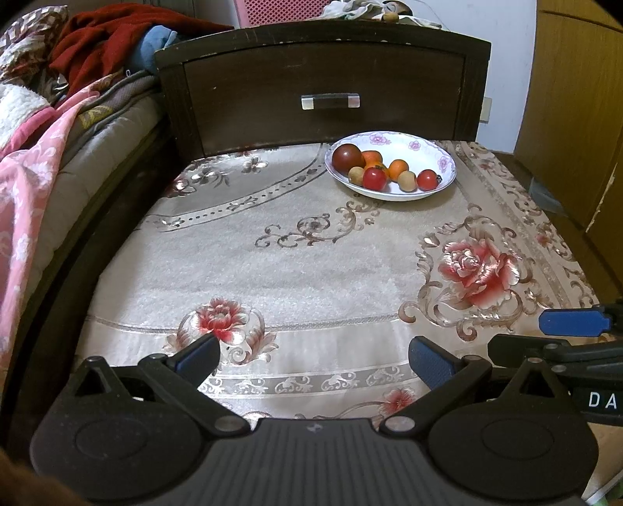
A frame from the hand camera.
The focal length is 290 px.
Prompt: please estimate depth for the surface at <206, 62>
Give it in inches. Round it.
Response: 13 in.

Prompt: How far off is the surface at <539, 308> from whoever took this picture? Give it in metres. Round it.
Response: 0.23 m.

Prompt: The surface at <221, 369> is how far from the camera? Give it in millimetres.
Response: 222 mm.

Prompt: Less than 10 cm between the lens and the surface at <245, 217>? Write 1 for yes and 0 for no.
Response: 0

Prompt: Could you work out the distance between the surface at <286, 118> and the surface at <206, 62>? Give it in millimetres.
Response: 164 mm.

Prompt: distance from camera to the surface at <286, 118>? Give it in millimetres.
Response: 421 mm.

